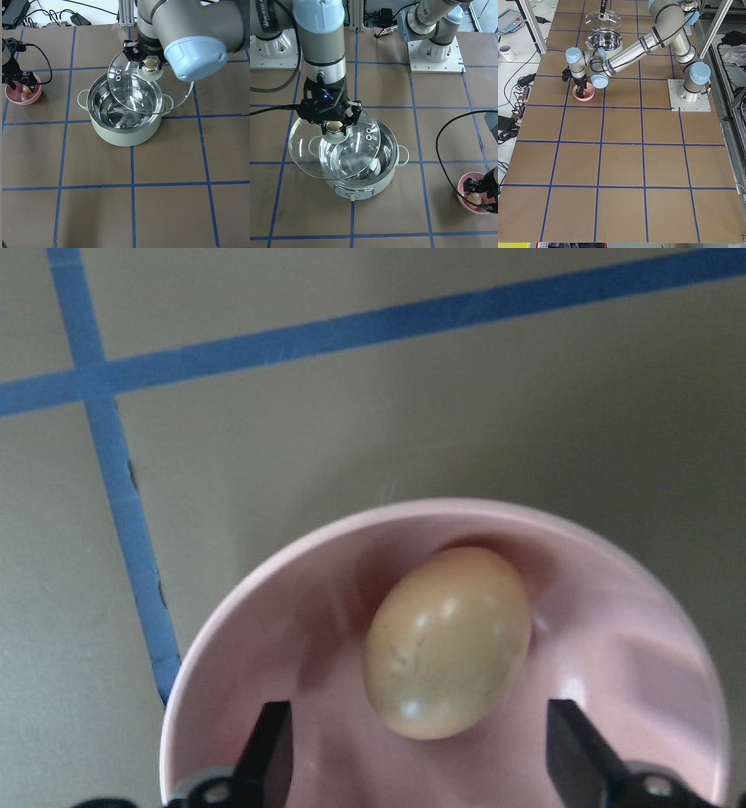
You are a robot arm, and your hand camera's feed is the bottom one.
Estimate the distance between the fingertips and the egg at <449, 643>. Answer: ~0.031 m
